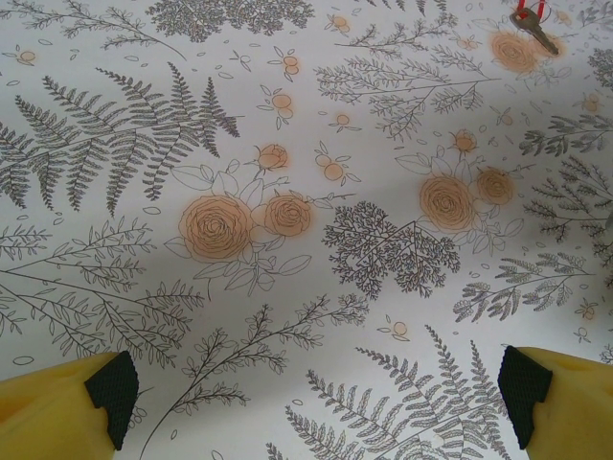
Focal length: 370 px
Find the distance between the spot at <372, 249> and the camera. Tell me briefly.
I'd say 22.2 cm.

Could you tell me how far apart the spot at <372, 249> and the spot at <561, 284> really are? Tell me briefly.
That's roughly 12.9 cm.

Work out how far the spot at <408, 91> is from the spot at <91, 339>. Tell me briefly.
25.6 cm

